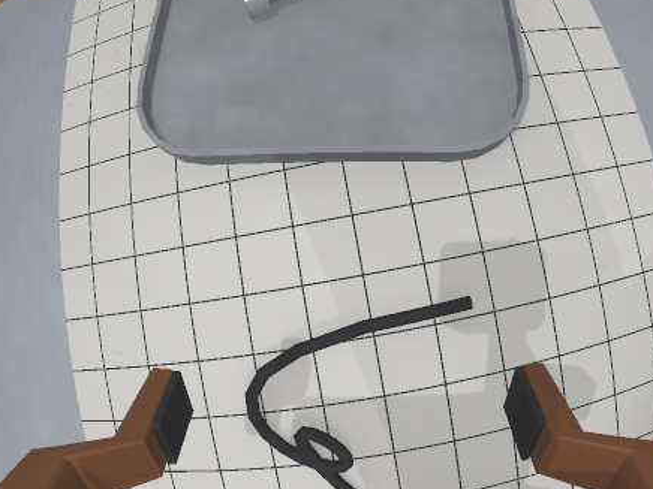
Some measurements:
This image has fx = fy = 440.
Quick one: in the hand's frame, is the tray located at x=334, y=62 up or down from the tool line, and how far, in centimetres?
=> up: 6.5 centimeters
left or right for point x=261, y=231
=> left
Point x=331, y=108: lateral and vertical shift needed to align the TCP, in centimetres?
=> left: 0.7 centimeters / up: 4.4 centimeters
